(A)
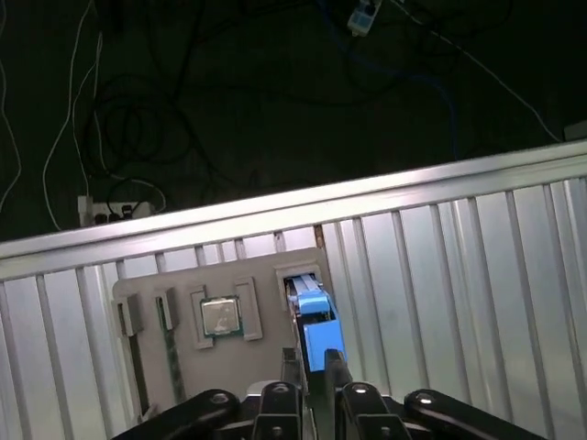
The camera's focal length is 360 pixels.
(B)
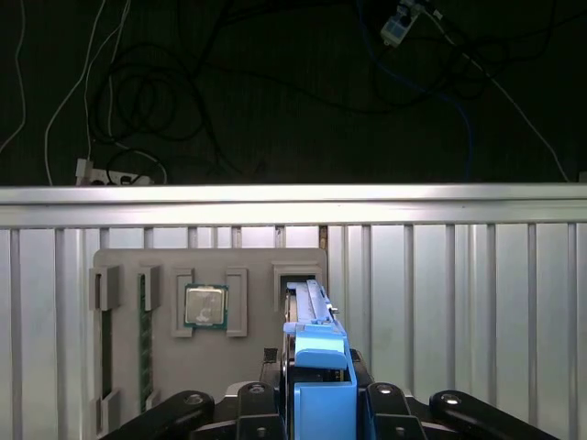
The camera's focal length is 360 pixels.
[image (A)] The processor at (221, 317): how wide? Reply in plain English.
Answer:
Approximately 3.6 centimeters.
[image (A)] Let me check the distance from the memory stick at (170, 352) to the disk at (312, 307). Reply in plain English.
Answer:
I'd say 19.2 centimeters.
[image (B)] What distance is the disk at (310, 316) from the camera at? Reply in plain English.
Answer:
About 17.2 centimeters from the camera.
